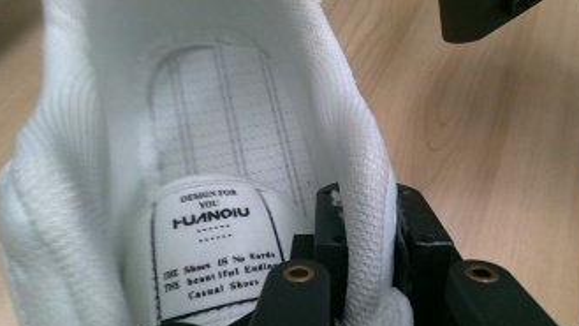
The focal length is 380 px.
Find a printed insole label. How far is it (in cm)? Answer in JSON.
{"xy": [217, 240], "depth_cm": 10.9}
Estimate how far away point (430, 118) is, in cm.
23.3
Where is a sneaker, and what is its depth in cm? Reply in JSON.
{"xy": [201, 117], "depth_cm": 14.4}
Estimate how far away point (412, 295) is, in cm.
8.2
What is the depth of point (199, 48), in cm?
15.2
